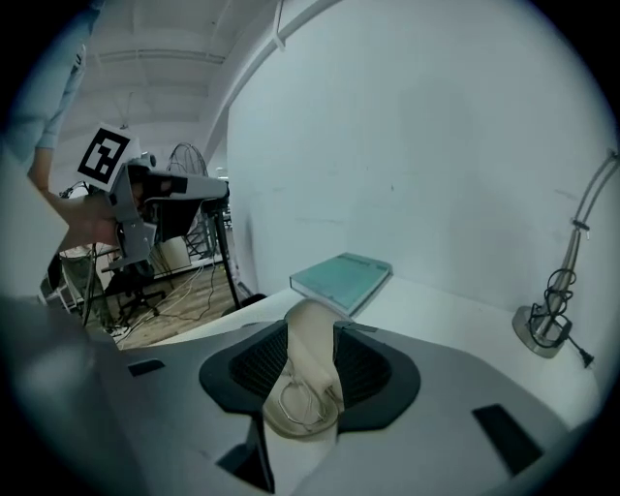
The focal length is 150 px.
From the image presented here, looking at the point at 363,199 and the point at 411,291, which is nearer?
the point at 411,291

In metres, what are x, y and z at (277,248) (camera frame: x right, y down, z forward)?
(-0.199, -0.007, 0.849)

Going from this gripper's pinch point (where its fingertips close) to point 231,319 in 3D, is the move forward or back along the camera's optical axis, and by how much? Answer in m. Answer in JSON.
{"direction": "forward", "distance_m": 0.137}

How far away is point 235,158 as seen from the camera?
106.6 cm

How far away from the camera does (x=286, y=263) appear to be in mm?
810

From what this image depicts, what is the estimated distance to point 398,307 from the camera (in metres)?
0.28

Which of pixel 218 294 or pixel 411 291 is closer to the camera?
pixel 411 291

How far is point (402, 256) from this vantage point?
1.221 ft

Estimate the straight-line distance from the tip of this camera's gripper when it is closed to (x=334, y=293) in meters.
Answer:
0.19

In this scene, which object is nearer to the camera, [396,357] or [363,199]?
[396,357]

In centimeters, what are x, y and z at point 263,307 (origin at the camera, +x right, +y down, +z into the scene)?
(-9.7, 11.9, 28.2)

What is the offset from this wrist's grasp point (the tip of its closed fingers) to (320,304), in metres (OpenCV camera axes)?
(0.020, 0.029, 0.105)

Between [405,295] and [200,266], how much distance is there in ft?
8.70

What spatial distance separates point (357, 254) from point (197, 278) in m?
2.24

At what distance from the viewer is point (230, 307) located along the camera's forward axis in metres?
1.30

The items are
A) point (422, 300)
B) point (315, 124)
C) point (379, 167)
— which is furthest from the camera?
point (315, 124)

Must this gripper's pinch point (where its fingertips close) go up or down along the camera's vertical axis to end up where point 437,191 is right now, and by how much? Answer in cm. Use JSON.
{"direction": "up", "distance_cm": 19.3}

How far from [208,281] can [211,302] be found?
0.52 meters

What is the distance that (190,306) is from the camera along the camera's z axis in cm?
123.6

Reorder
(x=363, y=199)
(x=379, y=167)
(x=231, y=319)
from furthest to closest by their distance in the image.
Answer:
(x=363, y=199)
(x=379, y=167)
(x=231, y=319)

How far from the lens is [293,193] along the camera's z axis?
0.64 metres

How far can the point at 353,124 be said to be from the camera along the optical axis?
0.37m

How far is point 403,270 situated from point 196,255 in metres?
2.90

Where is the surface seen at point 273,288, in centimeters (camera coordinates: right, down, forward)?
(-27.0, 27.6, 101.4)

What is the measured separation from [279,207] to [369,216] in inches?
19.10

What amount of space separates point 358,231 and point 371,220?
0.182ft

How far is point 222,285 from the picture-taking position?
166.1cm
